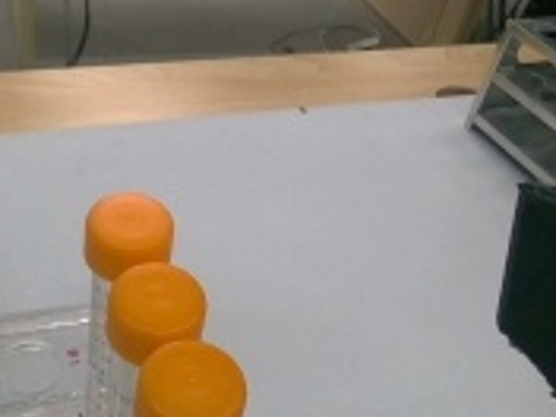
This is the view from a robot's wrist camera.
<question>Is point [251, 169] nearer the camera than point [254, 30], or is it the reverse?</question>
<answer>point [251, 169]</answer>
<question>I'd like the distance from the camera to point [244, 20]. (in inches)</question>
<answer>about 82.7 inches</answer>
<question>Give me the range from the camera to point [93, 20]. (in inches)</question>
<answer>about 76.0 inches</answer>
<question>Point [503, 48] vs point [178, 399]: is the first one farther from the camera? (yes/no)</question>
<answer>yes</answer>
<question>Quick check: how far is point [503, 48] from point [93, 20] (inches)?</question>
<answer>about 67.1 inches</answer>
